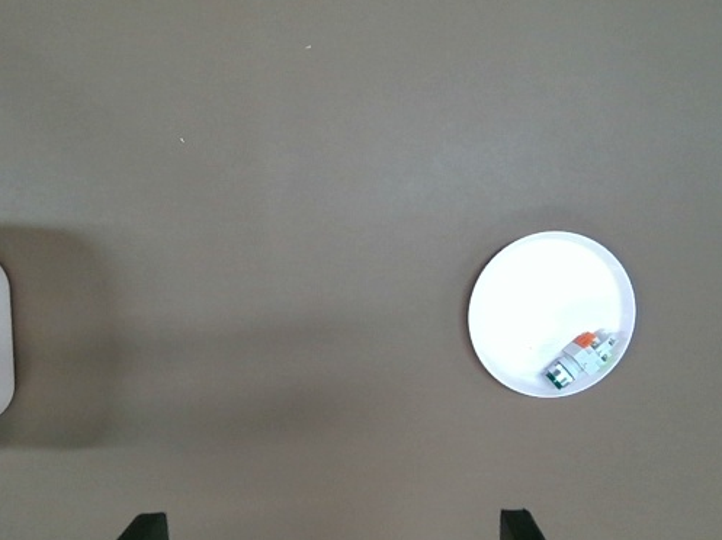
Query: need width of the plate at <554, 286>
Result: I'd put it at 7.3 inches.
